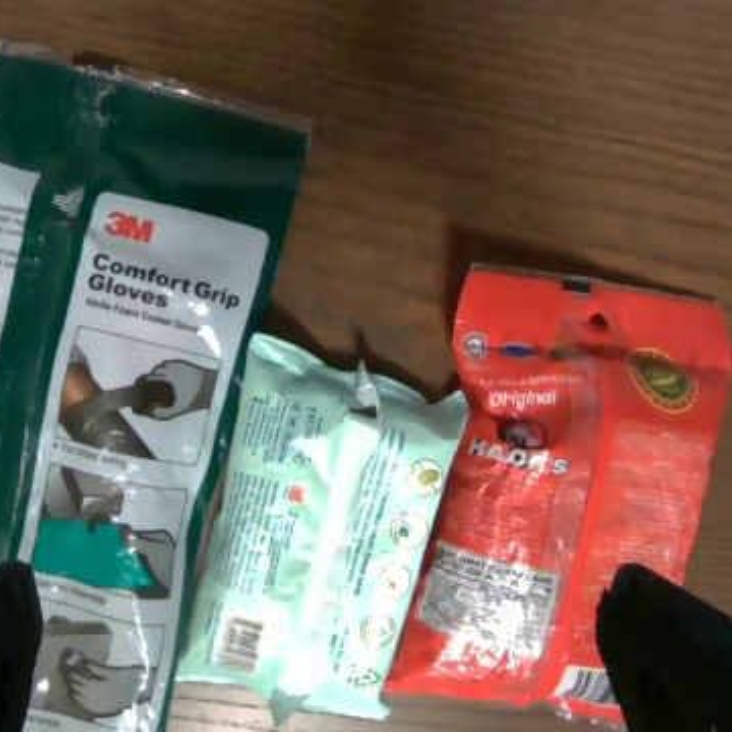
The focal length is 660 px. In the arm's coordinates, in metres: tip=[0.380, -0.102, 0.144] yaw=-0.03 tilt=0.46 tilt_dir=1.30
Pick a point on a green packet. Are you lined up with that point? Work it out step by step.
Green packet: at (344, 444)
Spot straight below the gripper: (265, 462)
Offset right in the picture ≈ 0.026 m
Offset up in the picture ≈ 0.007 m
Picture right, in the arm's axes = (cos(yaw), sin(yaw)) = (cos(-0.03), sin(-0.03)) = (1.000, -0.030)
Picture up, in the arm's axes = (-sin(yaw), cos(yaw)) = (0.030, 1.000)
Move = offset right * picture right + offset up * picture up = 0.026 * (1.000, -0.030) + 0.007 * (0.030, 1.000) = (0.026, 0.006) m
Goal = tip + move = (0.380, -0.102) + (0.026, 0.006) = (0.406, -0.096) m
Length of the move = sqrt(0.026^2 + 0.006^2) = 0.027 m
Lined up (within 0.02 m)? 0.027 >= 0.02, so no
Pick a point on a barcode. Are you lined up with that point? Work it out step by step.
Barcode: at (240, 639)
Spot straight below the gripper: (265, 462)
Offset right in the picture ≈ -0.008 m
Offset up in the picture ≈ -0.062 m
Picture right, in the arm's axes = (cos(yaw), sin(yaw)) = (cos(-0.03), sin(-0.03)) = (1.000, -0.030)
Picture up, in the arm's axes = (-sin(yaw), cos(yaw)) = (0.030, 1.000)
Move = offset right * picture right + offset up * picture up = -0.008 * (1.000, -0.030) + (-0.062) * (0.030, 1.000) = (-0.010, -0.062) m
Goal = tip + move = (0.380, -0.102) + (-0.010, -0.062) = (0.370, -0.164) m
Length of the move = sqrt((-0.010)^2 + (-0.062)^2) = 0.063 m
Lined up (within 0.02 m)? 0.063 >= 0.02, so no
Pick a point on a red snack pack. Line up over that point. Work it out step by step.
Red snack pack: at (592, 358)
Spot straight below the gripper: (265, 462)
Offset right in the picture ≈ 0.113 m
Offset up in the picture ≈ 0.036 m
Picture right, in the arm's axes = (cos(yaw), sin(yaw)) = (cos(-0.03), sin(-0.03)) = (1.000, -0.030)
Picture up, in the arm's axes = (-sin(yaw), cos(yaw)) = (0.030, 1.000)
Move = offset right * picture right + offset up * picture up = 0.113 * (1.000, -0.030) + 0.036 * (0.030, 1.000) = (0.114, 0.033) m
Goal = tip + move = (0.380, -0.102) + (0.114, 0.033) = (0.494, -0.069) m
Length of the move = sqrt(0.114^2 + 0.033^2) = 0.119 m
Already lined up (within 0.02 m)? 0.119 >= 0.02, so no
